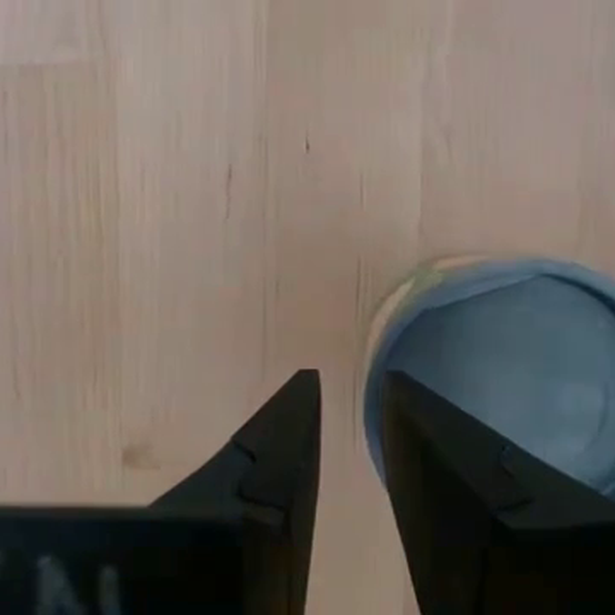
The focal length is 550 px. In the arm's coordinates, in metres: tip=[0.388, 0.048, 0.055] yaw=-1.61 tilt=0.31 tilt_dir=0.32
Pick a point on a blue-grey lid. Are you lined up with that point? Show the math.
Blue-grey lid: pixel (527, 335)
Spot straight below the gripper: (353, 350)
Offset right in the image ≈ 0.038 m
Offset up in the image ≈ 0.011 m
Image right, in the arm's axes = (cos(yaw), sin(yaw)) = (cos(-1.61), sin(-1.61)) = (-0.039, -0.999)
Image up, in the arm's axes = (-sin(yaw), cos(yaw)) = (0.999, -0.039)
Move = offset right * image right + offset up * image up = 0.038 * (-0.039, -0.999) + 0.011 * (0.999, -0.039) = (0.010, -0.038) m
New position = tip + move = (0.388, 0.048) + (0.010, -0.038) = (0.398, 0.010) m
Length of the move = sqrt(0.010^2 + (-0.038)^2) = 0.039 m
Lined up (within 0.02 m)? 0.039 >= 0.02, so no
